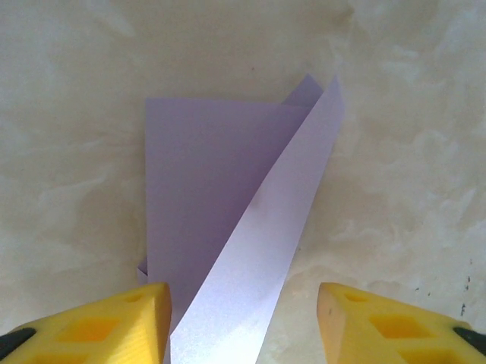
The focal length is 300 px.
| forward fingertip travel left to the paper plane at column 220, row 197 | 27 mm |
| the paper plane at column 220, row 197 lateral offset from jaws | 9 mm to the left |
| hand-cam up/down offset from the gripper axis to the paper plane at column 220, row 197 | 21 mm up |
